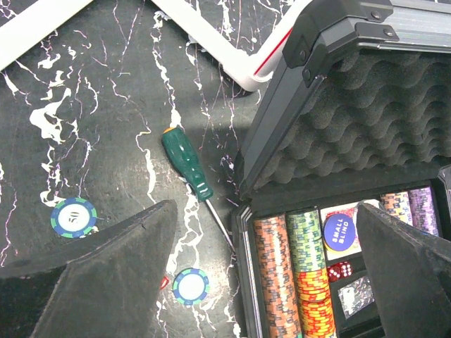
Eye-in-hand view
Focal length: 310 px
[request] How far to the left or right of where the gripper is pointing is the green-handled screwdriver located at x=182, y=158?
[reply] left 9.2 centimetres
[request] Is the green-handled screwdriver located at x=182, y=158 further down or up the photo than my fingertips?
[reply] up
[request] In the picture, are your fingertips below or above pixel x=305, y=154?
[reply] below
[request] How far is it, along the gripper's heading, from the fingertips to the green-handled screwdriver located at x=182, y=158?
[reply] about 14.1 centimetres
